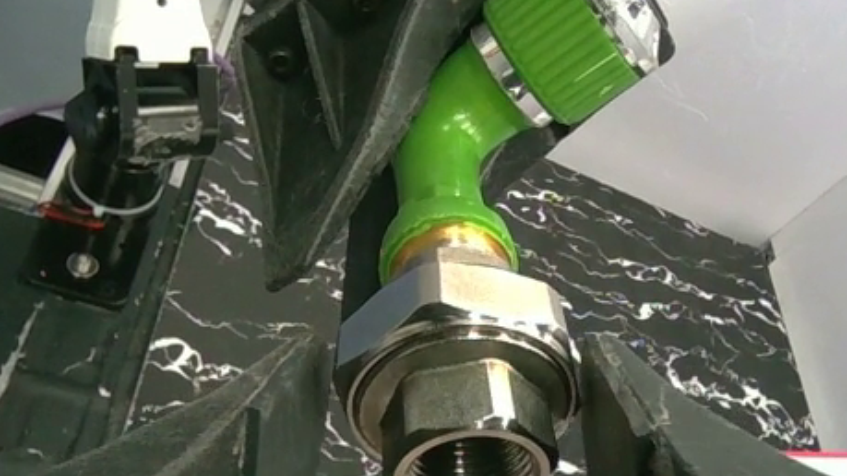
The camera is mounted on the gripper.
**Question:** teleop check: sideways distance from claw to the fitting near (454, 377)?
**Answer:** Right: 0.2 cm.

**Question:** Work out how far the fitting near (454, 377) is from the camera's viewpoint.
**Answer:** 12.0 cm.

